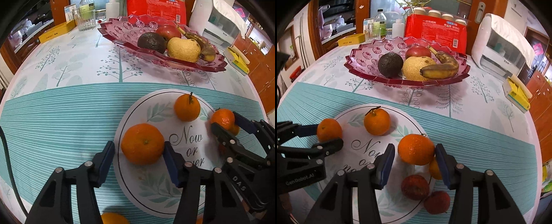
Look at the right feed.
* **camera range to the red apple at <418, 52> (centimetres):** 21.4
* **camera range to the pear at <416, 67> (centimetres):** 17.3
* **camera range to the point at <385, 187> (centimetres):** 11.2
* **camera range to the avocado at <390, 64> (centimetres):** 19.3
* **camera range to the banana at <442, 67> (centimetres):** 15.2
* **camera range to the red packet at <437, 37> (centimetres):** 33.4
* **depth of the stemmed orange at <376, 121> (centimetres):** 13.3
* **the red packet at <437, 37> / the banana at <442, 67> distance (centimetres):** 31.7
